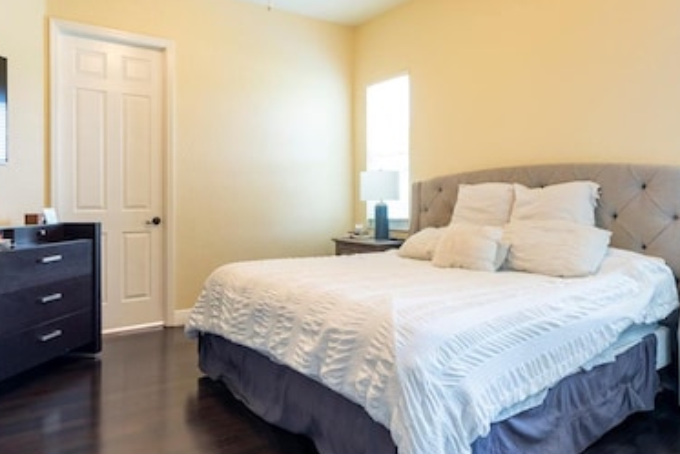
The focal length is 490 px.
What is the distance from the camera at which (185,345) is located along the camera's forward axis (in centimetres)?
361

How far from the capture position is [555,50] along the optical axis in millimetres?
3345

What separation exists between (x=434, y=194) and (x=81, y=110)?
285cm

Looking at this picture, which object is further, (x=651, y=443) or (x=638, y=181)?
(x=638, y=181)

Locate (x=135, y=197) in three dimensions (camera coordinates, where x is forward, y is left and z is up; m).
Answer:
(4.04, 1.69, 0.24)

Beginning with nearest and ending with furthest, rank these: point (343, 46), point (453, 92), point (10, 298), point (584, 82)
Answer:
point (10, 298)
point (584, 82)
point (453, 92)
point (343, 46)

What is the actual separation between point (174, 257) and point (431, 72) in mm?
2705

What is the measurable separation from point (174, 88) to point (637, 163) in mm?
3406

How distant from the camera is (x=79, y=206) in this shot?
3781 mm

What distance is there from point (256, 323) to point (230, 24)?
10.3 ft

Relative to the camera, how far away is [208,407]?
2.51 m

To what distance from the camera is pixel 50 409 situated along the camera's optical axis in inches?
96.2

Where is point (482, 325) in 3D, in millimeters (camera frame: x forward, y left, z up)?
(1681, -479, -336)

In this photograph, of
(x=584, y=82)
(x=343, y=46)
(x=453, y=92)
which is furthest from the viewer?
(x=343, y=46)

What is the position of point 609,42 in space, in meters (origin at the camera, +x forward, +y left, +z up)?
(3.07, -1.63, 1.11)

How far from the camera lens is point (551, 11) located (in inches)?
133

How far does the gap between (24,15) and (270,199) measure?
232cm

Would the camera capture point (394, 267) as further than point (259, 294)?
Yes

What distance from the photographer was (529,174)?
3.38 m

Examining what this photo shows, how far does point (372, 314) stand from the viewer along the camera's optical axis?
1.71 m

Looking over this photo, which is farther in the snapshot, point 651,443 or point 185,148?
point 185,148

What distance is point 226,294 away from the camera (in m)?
2.53

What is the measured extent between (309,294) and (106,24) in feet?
10.0
